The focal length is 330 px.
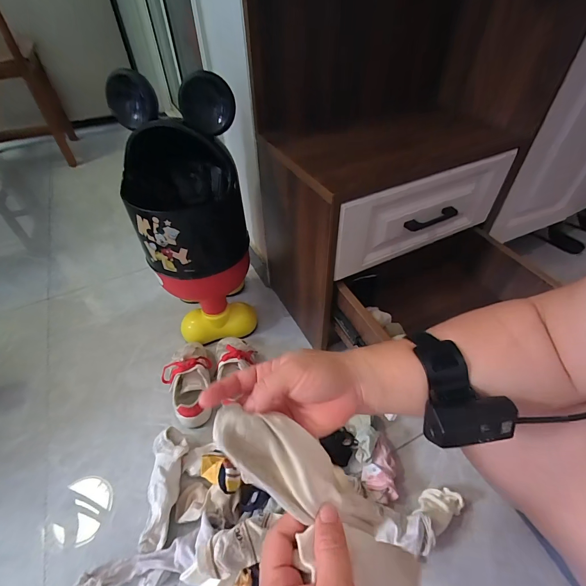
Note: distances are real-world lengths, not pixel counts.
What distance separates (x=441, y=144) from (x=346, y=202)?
0.265 m

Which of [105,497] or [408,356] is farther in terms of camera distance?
[105,497]

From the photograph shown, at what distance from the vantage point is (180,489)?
0.614m

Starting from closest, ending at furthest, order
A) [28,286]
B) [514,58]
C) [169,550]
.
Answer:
1. [169,550]
2. [514,58]
3. [28,286]

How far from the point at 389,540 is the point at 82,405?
685mm

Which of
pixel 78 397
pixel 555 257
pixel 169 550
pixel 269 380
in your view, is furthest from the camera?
pixel 555 257

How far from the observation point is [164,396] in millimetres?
752

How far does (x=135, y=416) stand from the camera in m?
0.724

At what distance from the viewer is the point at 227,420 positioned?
26.0 centimetres

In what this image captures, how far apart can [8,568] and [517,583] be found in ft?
2.736

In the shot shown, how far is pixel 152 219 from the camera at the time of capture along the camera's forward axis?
595 mm

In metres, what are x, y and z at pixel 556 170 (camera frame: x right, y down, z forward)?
(0.623, -0.289, 0.776)

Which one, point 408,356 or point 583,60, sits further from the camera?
point 583,60

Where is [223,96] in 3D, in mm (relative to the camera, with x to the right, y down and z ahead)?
(-116, -330, 552)

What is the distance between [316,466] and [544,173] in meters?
0.853

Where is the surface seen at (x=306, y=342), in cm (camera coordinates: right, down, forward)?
(3.7, 13.4, 88.1)

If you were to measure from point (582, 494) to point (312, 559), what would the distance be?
0.879ft

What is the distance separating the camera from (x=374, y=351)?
0.311m

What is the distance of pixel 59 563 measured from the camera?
1.792 feet

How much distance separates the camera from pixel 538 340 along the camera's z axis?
280 mm

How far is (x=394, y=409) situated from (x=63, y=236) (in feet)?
4.439

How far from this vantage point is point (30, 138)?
6.075 ft

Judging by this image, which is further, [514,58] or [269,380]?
[514,58]
